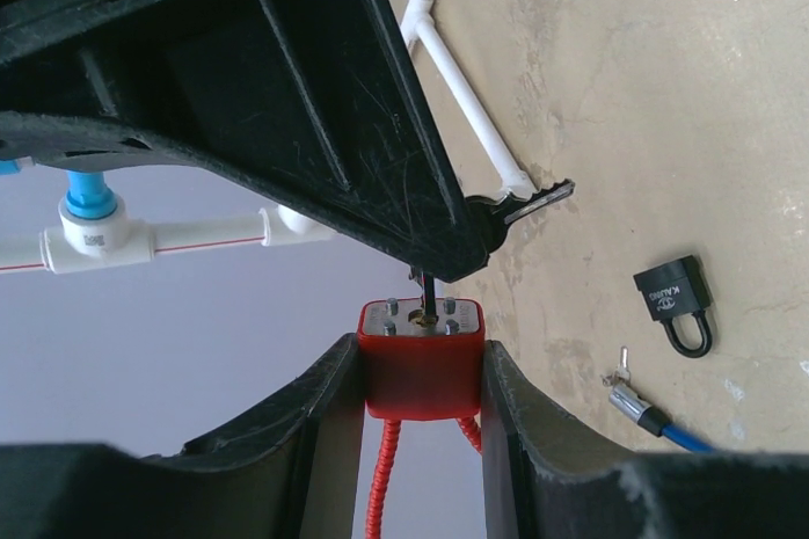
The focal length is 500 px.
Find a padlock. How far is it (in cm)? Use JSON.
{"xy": [670, 284], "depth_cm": 43.7}
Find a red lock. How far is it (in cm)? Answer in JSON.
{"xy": [421, 359], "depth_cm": 12.6}
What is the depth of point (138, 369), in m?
0.638
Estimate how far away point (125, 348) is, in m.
0.637
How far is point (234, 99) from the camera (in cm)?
11.2
